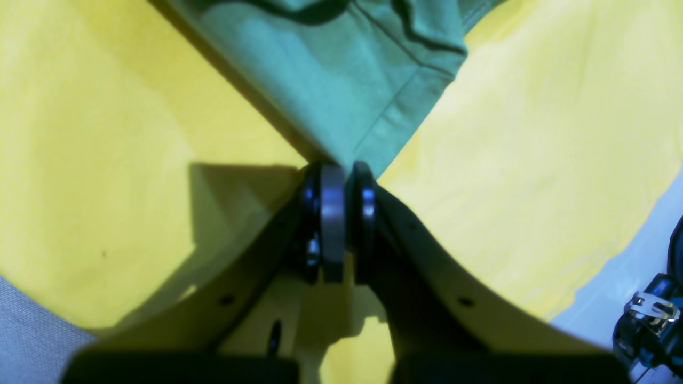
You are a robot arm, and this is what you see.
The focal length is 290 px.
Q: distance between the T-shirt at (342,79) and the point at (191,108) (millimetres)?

about 56 mm

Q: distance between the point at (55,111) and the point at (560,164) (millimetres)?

about 241 mm

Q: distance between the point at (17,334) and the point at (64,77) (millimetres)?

about 95 mm

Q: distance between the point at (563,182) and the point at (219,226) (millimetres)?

about 201 mm

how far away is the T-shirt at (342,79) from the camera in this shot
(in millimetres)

about 110 mm

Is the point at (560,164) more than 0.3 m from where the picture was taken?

no

